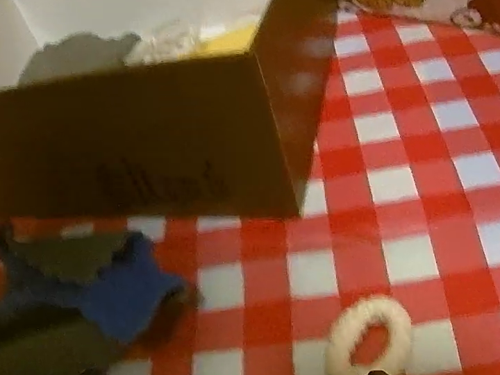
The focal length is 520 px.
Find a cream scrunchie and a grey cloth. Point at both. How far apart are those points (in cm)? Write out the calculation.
Cream scrunchie: pixel (369, 312), depth ~ 25.1 cm
Grey cloth: pixel (76, 54), depth ~ 45.4 cm
Offset across the image ~ 30.9 cm
Depth offset = 45.4 - 25.1 = 20.3 cm
Distance = sqrt(offset across the image**2 + depth offset**2) = sqrt(30.9**2 + 20.3**2) = 37.0 cm
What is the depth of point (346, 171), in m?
0.33
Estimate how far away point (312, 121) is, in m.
0.34
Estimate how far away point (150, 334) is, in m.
0.29
